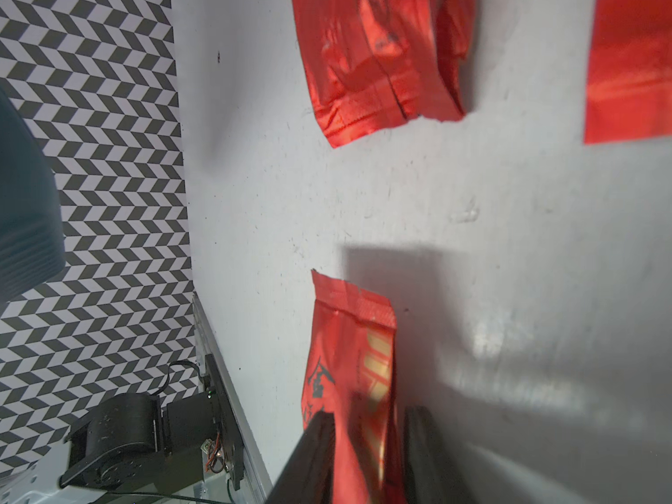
Tell me the up/down offset of the bag at pixel (348, 384) relative to the end effector's line of sight in the wrist image. In mm, please.

Up 13 mm

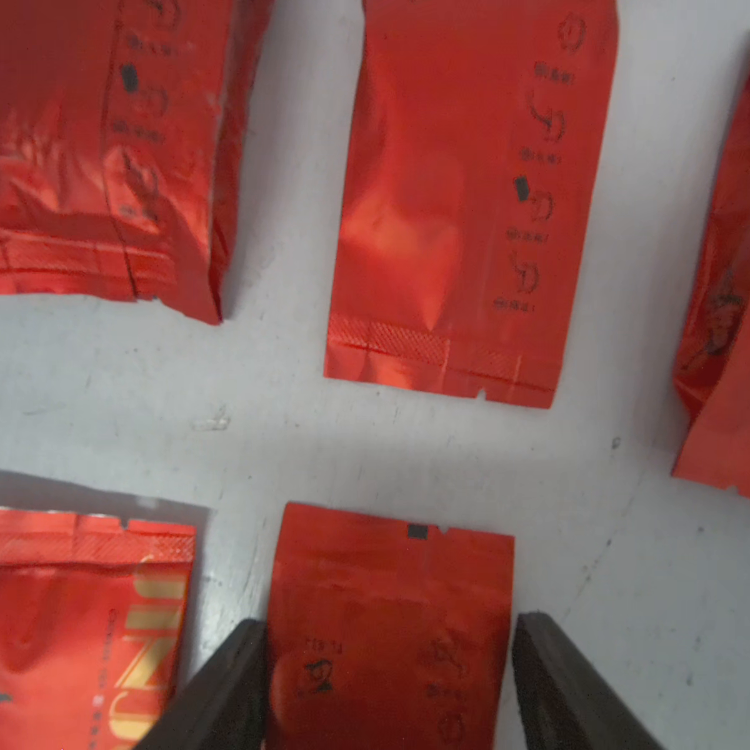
Tell me the up/down offset of the bag at pixel (84, 102) relative to the end effector's line of sight in the wrist image. In mm, please.

Up 98 mm

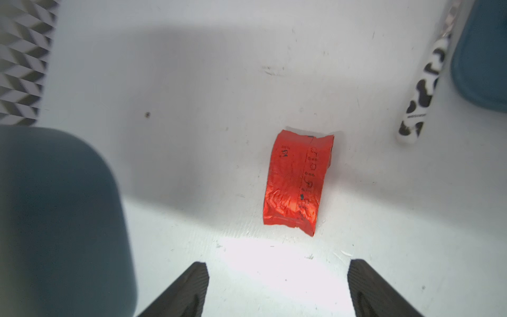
Tell me the up/down offset of the cow-patterned handle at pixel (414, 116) relative to the end effector's line of sight in the wrist image. In mm, please.

Up 54 mm

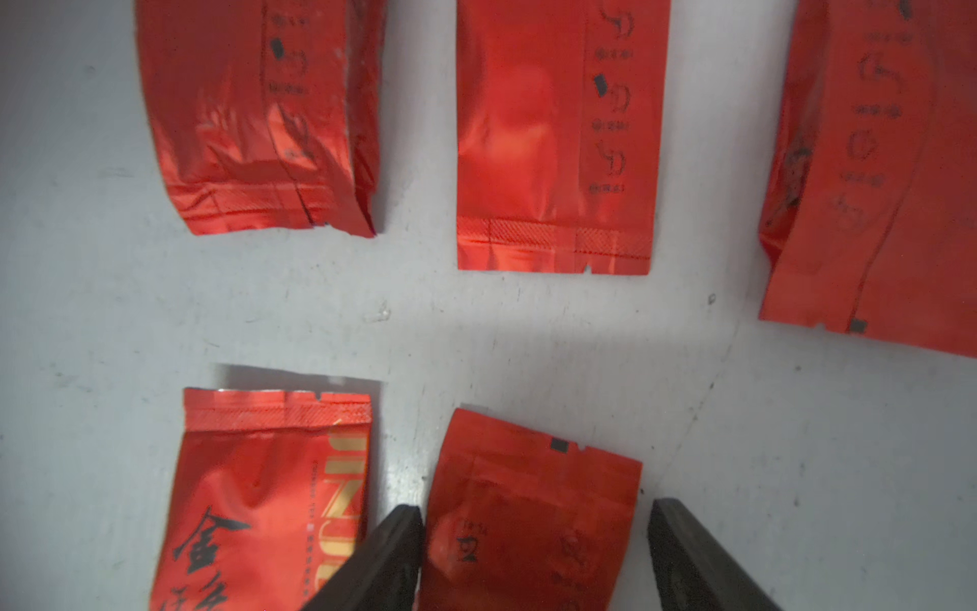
Tell me the up/down offset of the bag at pixel (561, 66) relative to the end effector's line of sight in the wrist image. In mm, please.

Up 102 mm

